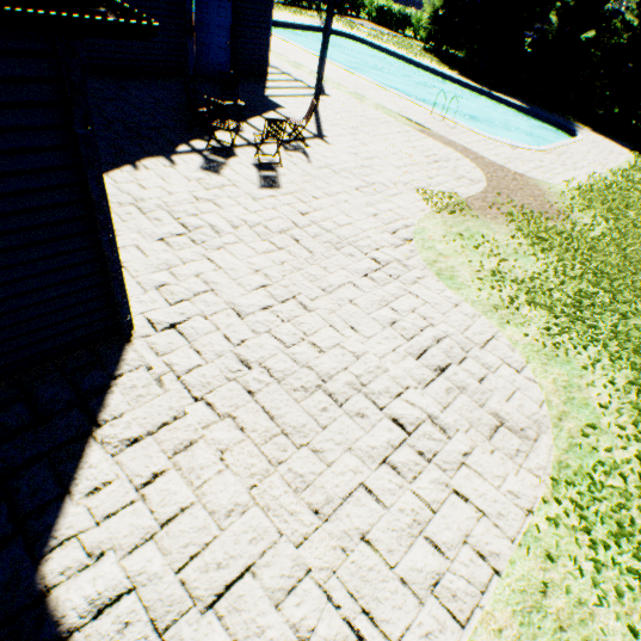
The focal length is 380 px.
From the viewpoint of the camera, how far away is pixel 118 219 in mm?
6743

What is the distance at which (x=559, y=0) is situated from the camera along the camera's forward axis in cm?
2534

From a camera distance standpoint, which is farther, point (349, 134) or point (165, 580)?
point (349, 134)

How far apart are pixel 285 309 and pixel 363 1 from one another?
44999mm

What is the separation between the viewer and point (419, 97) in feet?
88.5

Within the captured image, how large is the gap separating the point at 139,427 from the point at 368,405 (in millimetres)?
2648

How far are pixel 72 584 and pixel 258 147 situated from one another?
876 centimetres

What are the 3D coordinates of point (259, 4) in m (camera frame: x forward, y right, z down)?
(13.45, -2.07, -10.99)

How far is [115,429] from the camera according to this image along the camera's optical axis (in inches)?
162

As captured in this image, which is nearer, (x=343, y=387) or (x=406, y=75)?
(x=343, y=387)

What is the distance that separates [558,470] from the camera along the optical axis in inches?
185

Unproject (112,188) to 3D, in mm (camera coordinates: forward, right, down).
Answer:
(7397, -3862, -2483)

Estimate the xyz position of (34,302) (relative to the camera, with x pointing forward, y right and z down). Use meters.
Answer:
(4.00, -2.85, -0.18)

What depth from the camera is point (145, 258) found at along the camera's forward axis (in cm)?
614

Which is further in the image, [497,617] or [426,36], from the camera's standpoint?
[426,36]

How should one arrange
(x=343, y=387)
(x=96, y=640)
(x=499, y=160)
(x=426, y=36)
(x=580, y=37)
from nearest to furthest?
(x=96, y=640) → (x=343, y=387) → (x=499, y=160) → (x=580, y=37) → (x=426, y=36)

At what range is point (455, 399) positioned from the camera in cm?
524

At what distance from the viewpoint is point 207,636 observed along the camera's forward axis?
305 cm

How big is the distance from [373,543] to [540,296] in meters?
5.98

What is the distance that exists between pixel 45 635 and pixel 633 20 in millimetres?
37292

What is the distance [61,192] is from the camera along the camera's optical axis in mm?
3549

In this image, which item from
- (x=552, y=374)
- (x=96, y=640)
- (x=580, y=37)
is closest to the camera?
(x=96, y=640)

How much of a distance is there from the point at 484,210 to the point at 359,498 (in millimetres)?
8819
